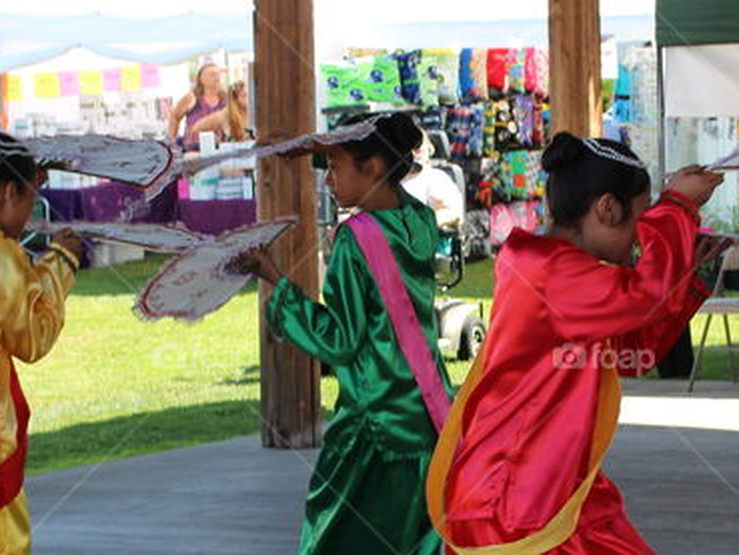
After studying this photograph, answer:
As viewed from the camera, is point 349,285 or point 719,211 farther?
point 719,211

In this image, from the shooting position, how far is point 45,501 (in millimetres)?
9558

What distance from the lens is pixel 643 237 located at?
443 centimetres

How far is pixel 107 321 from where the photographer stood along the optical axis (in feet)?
58.2

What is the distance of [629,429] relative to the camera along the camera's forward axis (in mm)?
11314

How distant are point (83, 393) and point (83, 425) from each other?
4.53ft

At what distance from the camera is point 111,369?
1492cm

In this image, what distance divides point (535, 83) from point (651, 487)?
1290 cm

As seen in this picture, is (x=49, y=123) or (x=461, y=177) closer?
(x=461, y=177)

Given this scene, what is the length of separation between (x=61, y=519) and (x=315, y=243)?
255cm

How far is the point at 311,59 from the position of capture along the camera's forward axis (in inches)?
428

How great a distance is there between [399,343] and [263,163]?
486cm

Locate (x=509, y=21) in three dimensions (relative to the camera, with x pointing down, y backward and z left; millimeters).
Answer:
(-2168, -18790, -1190)

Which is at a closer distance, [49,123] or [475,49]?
[475,49]

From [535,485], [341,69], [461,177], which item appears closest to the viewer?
[535,485]

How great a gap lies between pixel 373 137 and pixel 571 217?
47.4 inches

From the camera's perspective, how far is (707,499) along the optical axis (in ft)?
29.8

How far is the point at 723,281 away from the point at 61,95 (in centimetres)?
1029

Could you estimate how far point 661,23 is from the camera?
40.8ft

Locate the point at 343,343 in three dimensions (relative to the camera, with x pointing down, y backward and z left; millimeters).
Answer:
(172, -5758, 67)

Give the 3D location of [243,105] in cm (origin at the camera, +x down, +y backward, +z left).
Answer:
(-157, -2053, 115)

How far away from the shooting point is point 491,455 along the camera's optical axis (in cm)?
458

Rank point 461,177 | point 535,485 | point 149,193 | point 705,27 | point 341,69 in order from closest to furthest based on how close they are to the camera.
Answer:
point 535,485 < point 149,193 < point 705,27 < point 461,177 < point 341,69
